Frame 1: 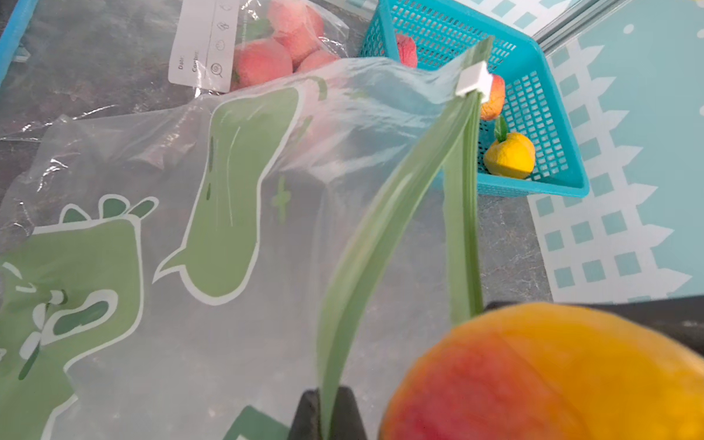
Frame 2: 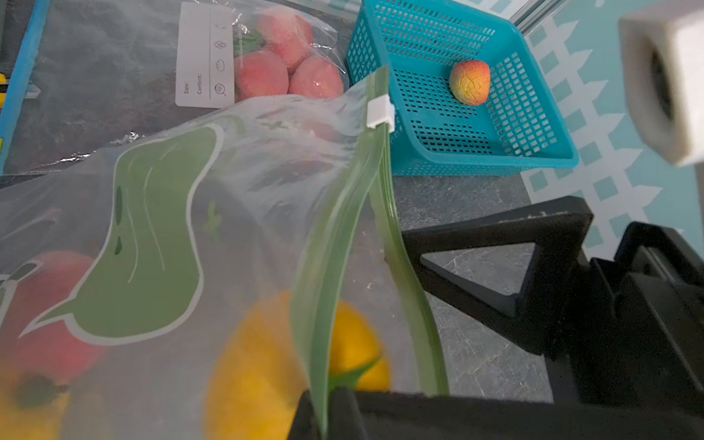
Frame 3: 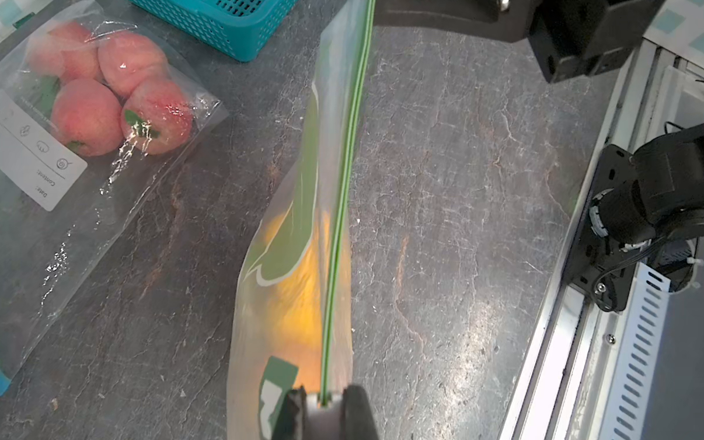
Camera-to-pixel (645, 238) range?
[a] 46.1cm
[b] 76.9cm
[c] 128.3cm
a
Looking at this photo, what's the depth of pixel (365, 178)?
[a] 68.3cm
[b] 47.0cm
b
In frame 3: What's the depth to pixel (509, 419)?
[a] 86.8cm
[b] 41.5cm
b
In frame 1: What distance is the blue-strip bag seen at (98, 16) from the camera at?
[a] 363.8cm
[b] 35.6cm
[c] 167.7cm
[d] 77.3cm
b
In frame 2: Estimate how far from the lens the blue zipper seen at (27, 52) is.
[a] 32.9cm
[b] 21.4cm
a
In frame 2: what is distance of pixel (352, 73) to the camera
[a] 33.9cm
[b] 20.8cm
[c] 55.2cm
c
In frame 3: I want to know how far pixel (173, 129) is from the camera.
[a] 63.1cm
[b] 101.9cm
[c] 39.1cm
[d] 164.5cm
c
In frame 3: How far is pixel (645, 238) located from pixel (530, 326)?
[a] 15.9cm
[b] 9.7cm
a
